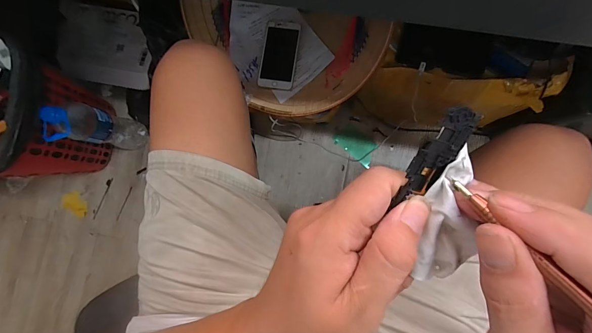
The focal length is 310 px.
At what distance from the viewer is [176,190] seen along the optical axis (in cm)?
35.9

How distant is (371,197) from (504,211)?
0.06 meters

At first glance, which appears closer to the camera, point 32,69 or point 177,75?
point 177,75

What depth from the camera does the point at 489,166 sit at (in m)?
0.37

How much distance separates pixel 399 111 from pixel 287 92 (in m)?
0.36

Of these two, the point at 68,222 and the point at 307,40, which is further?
the point at 68,222

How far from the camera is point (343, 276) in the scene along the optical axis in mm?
152

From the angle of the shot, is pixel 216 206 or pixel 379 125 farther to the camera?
pixel 379 125

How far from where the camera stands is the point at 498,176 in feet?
1.17

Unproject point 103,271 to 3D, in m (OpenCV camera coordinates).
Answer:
(-0.568, 0.310, 0.907)

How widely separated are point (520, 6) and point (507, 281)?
1.488ft

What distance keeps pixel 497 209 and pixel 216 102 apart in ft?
1.10

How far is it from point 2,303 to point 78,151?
21.44 inches

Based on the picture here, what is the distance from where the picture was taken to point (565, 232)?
0.12 metres

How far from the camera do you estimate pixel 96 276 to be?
89.8cm

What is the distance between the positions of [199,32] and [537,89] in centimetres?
66.6

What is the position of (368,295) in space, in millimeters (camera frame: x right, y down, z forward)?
(35, 62, 147)

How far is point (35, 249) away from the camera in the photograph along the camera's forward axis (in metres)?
0.90

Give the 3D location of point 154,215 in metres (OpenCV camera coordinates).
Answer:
(-0.170, 0.059, 0.369)

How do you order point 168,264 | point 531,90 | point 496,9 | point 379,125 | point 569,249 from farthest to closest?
1. point 379,125
2. point 531,90
3. point 496,9
4. point 168,264
5. point 569,249

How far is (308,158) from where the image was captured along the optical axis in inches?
35.10

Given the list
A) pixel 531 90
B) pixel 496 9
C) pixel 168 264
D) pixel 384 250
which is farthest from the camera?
pixel 531 90

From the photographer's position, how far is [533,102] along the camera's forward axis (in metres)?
0.55
